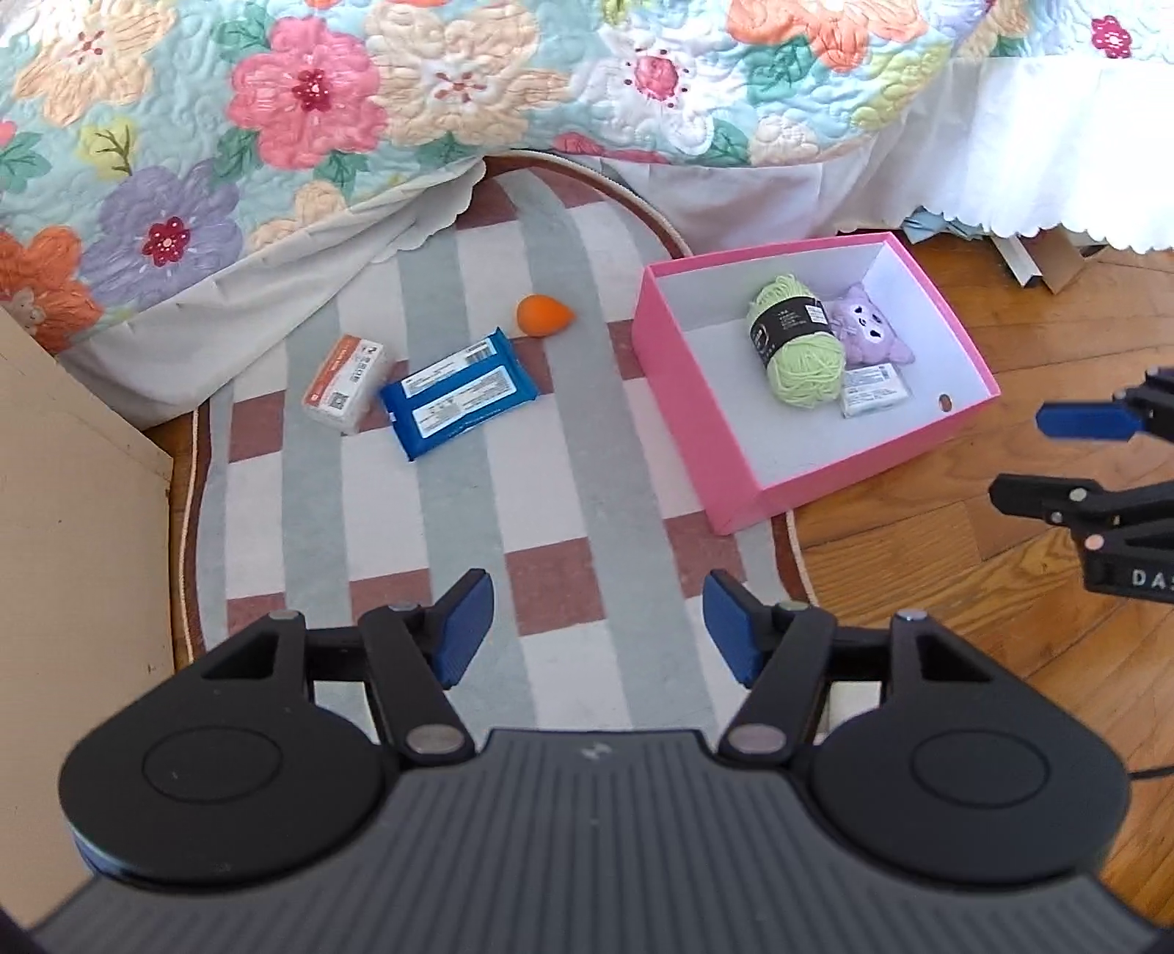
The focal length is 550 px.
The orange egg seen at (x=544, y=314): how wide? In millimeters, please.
My estimate is 49 mm.
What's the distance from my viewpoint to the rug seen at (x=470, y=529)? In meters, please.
Depth: 0.435 m.
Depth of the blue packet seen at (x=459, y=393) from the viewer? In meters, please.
0.462 m, roughly.
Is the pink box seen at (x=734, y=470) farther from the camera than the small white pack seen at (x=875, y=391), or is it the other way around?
I think the small white pack.
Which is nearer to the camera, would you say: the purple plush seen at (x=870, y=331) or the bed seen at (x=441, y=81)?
Going with the bed.
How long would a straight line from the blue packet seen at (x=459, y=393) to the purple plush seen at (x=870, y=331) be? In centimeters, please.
Straight line: 40.2 cm.
